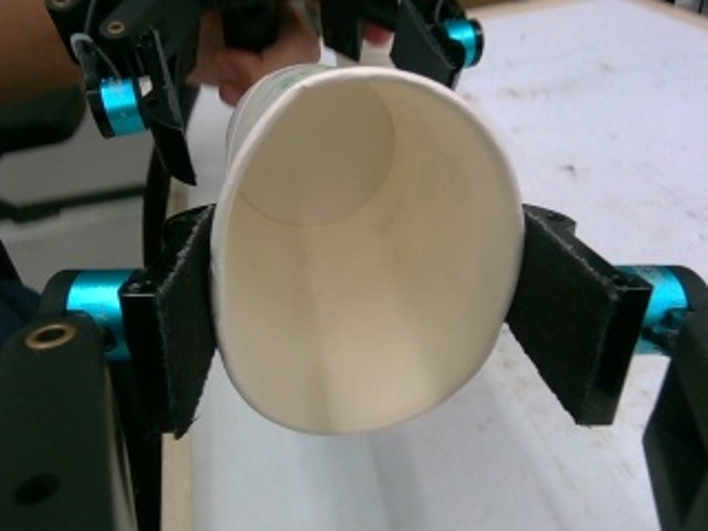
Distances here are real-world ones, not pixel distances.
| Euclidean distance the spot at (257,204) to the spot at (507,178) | 7.8cm |
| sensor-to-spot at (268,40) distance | 21.7cm |
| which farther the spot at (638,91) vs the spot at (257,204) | the spot at (638,91) |
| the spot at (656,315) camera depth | 7.7cm |
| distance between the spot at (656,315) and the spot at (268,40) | 19.8cm |
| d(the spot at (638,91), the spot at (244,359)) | 43.5cm |
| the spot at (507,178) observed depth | 9.1cm |
